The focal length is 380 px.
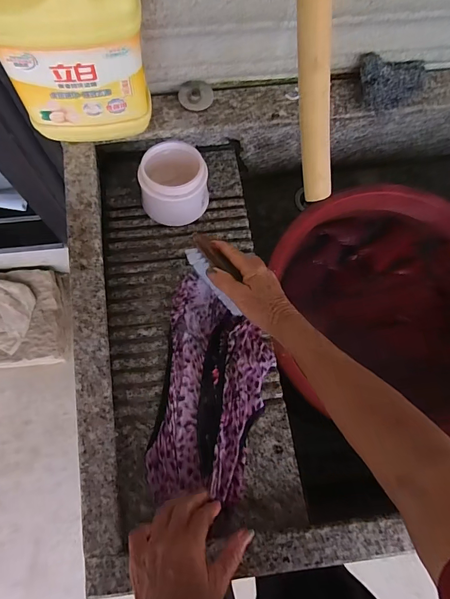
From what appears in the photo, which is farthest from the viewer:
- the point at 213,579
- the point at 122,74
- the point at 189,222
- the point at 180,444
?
the point at 189,222

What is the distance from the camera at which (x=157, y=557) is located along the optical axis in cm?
33.7

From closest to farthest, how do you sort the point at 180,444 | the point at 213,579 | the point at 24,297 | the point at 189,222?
the point at 213,579 < the point at 180,444 < the point at 189,222 < the point at 24,297

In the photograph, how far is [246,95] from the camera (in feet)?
1.745

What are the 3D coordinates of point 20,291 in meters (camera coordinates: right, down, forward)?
(-0.588, -0.024, 1.053)

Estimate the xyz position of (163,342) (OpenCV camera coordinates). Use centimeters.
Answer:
(-8.2, 5.8, 50.0)

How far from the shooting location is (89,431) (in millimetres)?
408

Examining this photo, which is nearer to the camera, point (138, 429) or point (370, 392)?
point (370, 392)

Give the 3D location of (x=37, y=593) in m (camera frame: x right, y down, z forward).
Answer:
(-0.490, 0.767, 0.950)

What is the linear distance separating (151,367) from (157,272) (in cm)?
13.8

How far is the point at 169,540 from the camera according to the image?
343 millimetres

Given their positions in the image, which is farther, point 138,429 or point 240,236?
point 240,236

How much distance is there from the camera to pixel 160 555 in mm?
337

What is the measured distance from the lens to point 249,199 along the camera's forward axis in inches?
28.13

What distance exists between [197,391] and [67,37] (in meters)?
0.397

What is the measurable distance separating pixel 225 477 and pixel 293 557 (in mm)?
101

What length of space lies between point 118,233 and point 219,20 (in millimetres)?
296

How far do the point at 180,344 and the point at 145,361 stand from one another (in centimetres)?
5.0

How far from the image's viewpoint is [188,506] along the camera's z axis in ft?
1.256

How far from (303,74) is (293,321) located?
0.728 feet

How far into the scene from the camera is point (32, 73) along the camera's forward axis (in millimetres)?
375

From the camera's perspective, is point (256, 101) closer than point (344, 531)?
No

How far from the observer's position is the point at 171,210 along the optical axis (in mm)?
535
